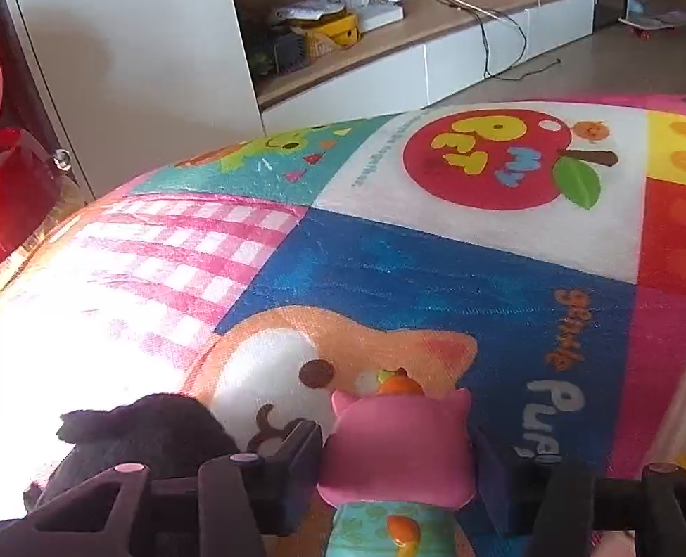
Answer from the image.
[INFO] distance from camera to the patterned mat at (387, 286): 273 millimetres
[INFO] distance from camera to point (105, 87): 907 millimetres
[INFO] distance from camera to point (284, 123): 1233 millimetres
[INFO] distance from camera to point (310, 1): 1362 millimetres
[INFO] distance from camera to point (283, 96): 1195 millimetres
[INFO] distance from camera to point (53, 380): 264 millimetres
